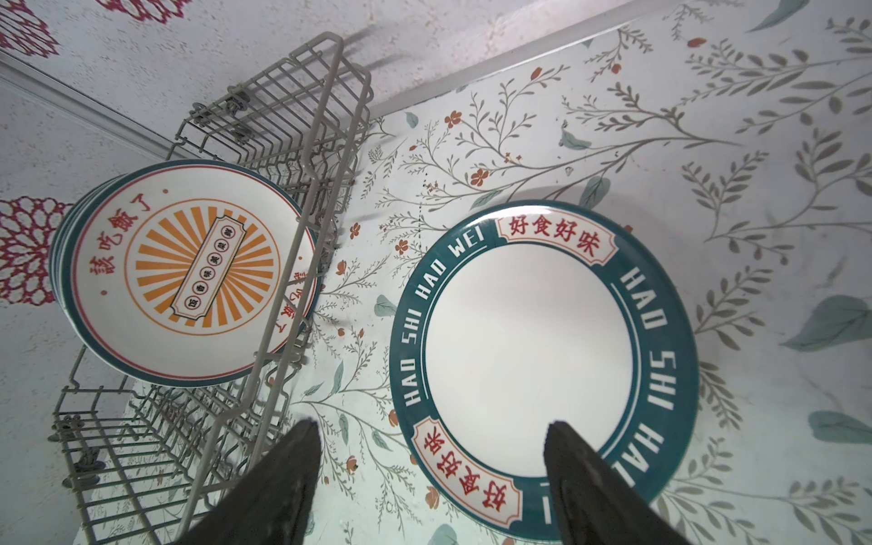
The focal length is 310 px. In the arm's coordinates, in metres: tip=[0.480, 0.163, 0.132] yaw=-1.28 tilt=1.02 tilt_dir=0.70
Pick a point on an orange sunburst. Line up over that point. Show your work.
Orange sunburst: at (188, 273)
Going straight down, the gripper lands at: (533, 427)
Gap right in the picture ≈ -0.245 m
Gap up in the picture ≈ 0.111 m
Picture right, in the arm's axes = (cos(yaw), sin(yaw)) = (cos(-1.28), sin(-1.28)) = (0.287, -0.958)
Picture up, in the arm's axes = (-sin(yaw), cos(yaw)) = (0.958, 0.287)
Move = gap right × picture right + gap up × picture up = -0.245 × (0.287, -0.958) + 0.111 × (0.958, 0.287) = (0.036, 0.267) m
Target = tip + move = (0.480, 0.163) + (0.036, 0.267) = (0.516, 0.430) m
Length of the move = √(0.036² + 0.267²) = 0.269 m
Lined up before the move (within 0.02 m)? 0.269 ≥ 0.02, so no
